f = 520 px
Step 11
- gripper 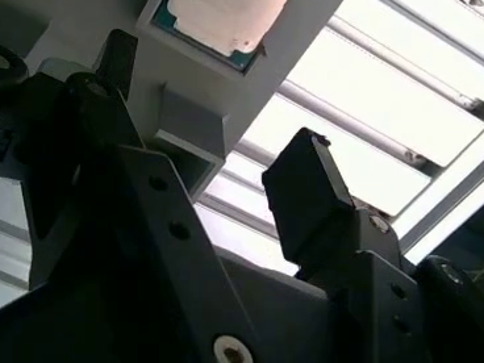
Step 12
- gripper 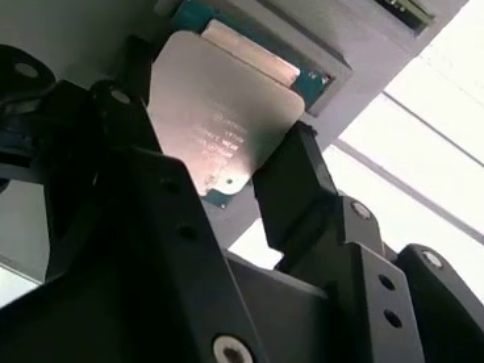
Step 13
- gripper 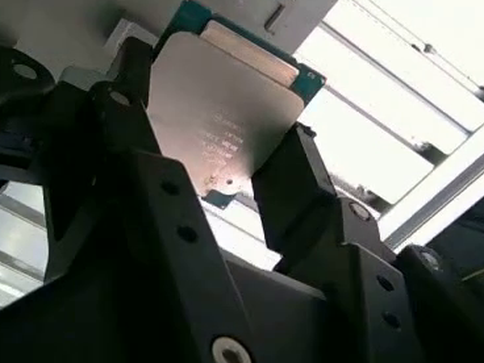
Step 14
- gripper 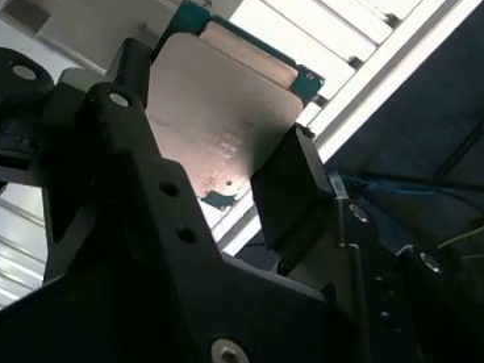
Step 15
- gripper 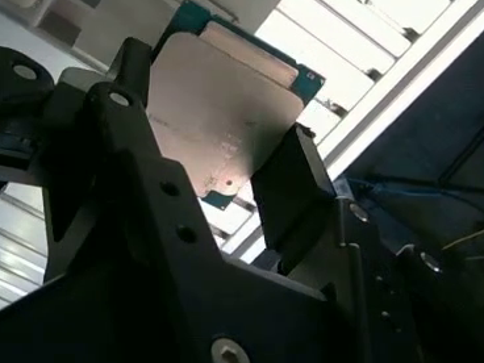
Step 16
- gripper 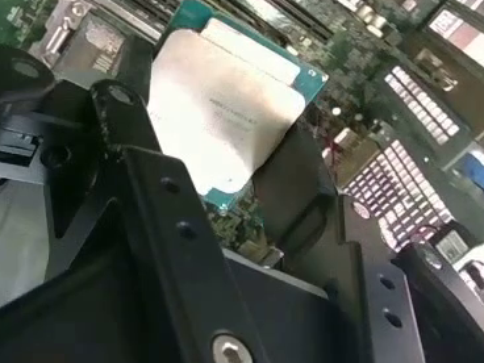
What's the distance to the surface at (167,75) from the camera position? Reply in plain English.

Around 13.4 cm.

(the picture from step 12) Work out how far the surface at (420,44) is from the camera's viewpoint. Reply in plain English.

Close to 15.7 cm.

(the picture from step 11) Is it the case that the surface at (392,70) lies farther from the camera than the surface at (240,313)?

Yes.

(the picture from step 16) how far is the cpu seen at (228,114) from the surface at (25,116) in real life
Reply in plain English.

My estimate is 6.1 cm.

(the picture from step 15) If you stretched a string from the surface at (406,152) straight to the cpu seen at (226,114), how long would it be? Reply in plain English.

I'd say 137.0 cm.

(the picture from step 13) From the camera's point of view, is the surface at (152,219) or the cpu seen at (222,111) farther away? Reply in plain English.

Farther: the cpu seen at (222,111)

